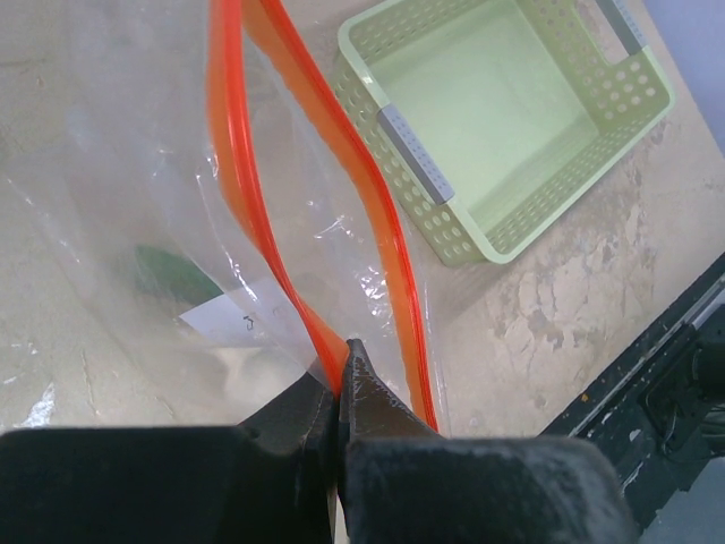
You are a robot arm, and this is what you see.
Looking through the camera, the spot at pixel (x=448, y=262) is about 394mm away.
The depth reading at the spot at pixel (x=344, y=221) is 381mm.
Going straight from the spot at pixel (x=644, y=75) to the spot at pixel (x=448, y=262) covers 279mm.
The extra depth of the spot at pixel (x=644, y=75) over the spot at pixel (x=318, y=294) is 72mm.
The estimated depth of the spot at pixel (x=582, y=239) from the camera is 470mm.
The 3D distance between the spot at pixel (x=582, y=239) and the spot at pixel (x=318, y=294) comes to 297mm.
